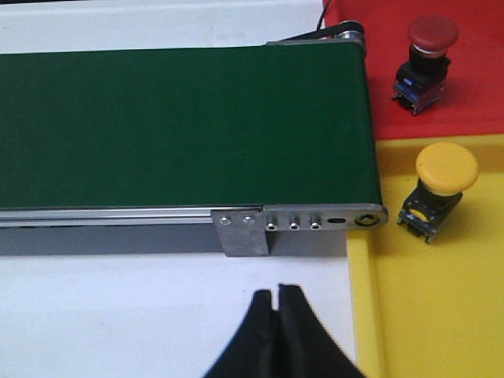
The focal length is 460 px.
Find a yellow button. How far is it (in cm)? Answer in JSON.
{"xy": [447, 165], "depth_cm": 29.5}
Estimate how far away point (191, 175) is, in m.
0.31
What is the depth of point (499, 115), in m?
0.41
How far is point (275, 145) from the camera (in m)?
0.32
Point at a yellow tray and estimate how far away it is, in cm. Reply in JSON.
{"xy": [465, 322], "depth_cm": 31.9}
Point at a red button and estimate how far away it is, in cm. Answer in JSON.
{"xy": [433, 32], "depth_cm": 36.0}
